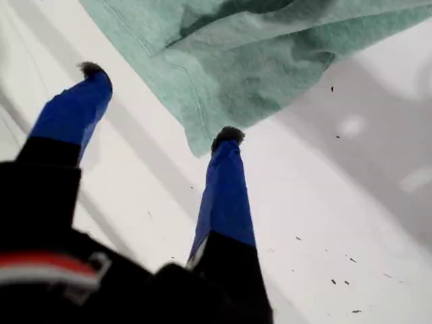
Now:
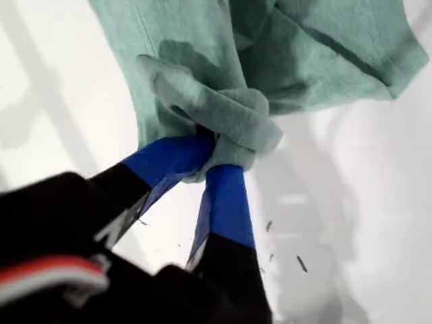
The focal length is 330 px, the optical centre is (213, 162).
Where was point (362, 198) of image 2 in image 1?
out of view
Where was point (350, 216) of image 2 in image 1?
out of view
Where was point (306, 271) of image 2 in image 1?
out of view
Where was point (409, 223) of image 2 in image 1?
out of view
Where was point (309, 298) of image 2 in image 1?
out of view
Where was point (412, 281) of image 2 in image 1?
out of view
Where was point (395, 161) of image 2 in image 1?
out of view
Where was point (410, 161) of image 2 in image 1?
out of view
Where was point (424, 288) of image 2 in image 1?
out of view
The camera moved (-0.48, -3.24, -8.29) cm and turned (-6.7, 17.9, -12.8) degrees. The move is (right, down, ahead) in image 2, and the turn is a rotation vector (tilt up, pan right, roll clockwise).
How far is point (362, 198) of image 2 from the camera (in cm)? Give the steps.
Same point in image 1: out of view, so can't triangulate
Estimated depth ≈ 22.6 cm
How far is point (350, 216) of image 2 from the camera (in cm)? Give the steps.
Same point in image 1: out of view, so can't triangulate
Estimated depth ≈ 23.7 cm
